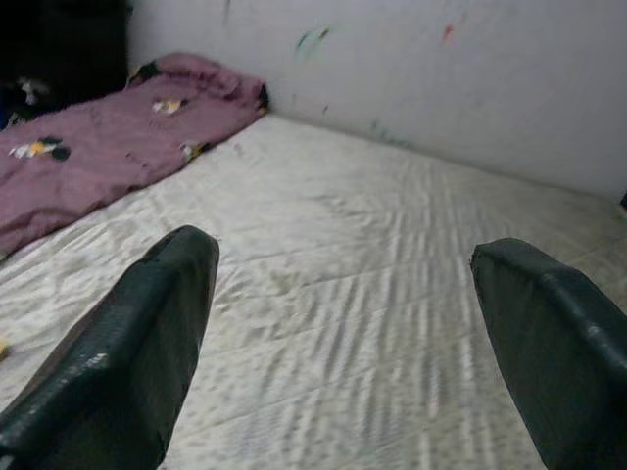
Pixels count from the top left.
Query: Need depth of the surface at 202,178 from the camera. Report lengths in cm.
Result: 99.4 centimetres
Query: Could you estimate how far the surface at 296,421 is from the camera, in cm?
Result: 49.6 centimetres
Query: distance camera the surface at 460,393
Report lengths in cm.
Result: 57.6 centimetres
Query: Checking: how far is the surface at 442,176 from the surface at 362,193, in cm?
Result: 35.7 centimetres
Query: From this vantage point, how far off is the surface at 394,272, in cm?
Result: 79.4 centimetres
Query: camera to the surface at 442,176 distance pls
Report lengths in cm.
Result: 128.3 centimetres
